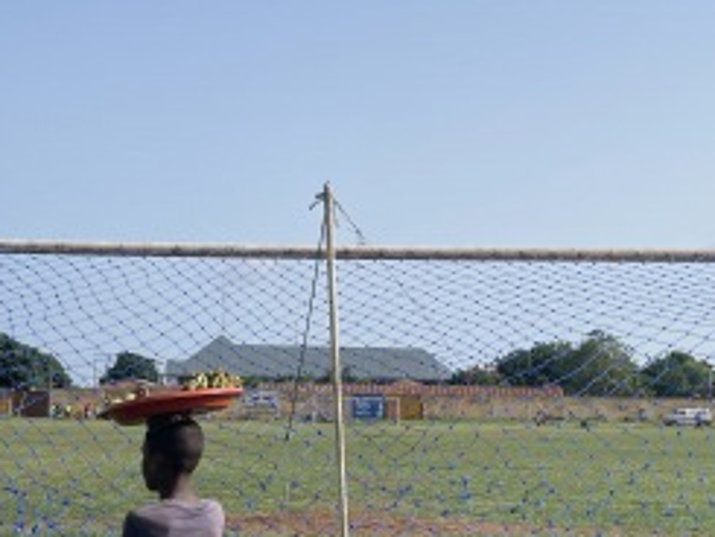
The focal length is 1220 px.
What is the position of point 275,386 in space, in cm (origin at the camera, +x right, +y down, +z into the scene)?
(-68, 99, 1007)

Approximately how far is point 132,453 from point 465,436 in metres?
5.12

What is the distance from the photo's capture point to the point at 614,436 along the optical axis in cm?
1425

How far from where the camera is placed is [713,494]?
15.6m

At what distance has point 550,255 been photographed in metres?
9.98

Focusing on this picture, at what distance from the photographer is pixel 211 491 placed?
14956 mm

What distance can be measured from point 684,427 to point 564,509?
5.55ft

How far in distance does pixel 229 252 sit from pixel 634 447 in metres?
9.36

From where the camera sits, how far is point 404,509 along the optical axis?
45.6ft

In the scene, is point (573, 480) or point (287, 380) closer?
point (287, 380)

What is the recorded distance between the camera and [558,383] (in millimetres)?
11652

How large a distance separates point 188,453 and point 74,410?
26.8 feet

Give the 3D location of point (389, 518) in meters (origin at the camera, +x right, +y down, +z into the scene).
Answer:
(0.34, 2.67, 12.82)

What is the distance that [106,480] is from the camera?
53.4ft

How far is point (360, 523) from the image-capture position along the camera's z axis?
40.1 feet

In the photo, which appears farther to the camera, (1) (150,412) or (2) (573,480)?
(2) (573,480)

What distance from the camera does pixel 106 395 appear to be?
36.1ft

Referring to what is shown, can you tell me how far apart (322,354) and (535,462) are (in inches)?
303

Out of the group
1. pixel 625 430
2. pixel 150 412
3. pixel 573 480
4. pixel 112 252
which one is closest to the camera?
pixel 150 412

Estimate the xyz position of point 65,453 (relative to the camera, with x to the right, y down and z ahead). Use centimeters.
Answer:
(-323, 206, 1339)

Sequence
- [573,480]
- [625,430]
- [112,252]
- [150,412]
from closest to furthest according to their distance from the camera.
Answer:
[150,412], [112,252], [625,430], [573,480]

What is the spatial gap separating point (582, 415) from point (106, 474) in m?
7.41

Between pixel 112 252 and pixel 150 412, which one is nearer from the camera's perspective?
pixel 150 412
